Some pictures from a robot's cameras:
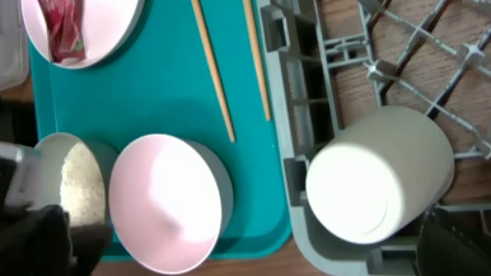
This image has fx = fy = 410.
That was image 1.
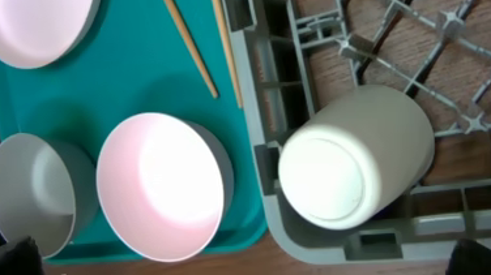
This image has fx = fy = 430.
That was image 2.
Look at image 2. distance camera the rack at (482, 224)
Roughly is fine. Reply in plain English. 8 inches or so.
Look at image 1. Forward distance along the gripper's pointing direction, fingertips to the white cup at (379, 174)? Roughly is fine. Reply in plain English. About 4 inches.
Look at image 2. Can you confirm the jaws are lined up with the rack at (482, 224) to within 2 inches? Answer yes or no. no
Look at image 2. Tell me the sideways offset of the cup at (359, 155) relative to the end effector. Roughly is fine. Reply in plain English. Just about 2 inches to the right.
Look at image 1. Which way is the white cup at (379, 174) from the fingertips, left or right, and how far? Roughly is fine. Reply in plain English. It comes to 3 inches to the right.
